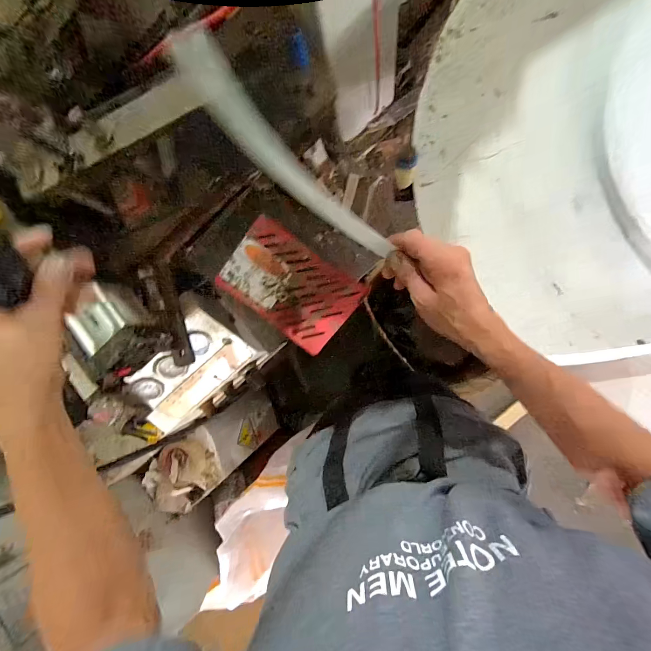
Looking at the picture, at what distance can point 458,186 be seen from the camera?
1.315 ft

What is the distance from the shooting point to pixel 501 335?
312mm

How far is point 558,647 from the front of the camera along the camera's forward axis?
0.500 feet

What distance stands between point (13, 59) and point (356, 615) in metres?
0.72

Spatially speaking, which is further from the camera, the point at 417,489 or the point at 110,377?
the point at 110,377

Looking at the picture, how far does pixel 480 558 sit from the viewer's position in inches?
8.41

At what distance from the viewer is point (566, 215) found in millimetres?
396

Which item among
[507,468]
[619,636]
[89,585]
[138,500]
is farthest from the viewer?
[138,500]

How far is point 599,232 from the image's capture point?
38.5 centimetres

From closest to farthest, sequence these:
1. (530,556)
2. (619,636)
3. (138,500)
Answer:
(619,636) → (530,556) → (138,500)

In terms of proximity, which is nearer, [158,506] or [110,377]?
[110,377]

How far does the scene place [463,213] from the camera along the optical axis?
0.41 meters

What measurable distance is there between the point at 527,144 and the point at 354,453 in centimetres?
45.7

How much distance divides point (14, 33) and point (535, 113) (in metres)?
0.66

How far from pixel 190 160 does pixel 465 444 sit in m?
0.55

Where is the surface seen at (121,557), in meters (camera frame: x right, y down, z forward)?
(-0.193, 0.218, 0.300)

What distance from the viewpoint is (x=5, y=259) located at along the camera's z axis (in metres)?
0.24

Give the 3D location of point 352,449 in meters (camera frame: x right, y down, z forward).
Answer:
(0.038, 0.178, 0.456)

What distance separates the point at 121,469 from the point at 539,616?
83.5 centimetres

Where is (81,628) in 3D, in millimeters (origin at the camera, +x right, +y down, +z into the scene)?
(-202, 252, 265)

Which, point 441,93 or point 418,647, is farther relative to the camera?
point 441,93

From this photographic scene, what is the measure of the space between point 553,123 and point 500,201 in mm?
103

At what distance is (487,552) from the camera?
216mm
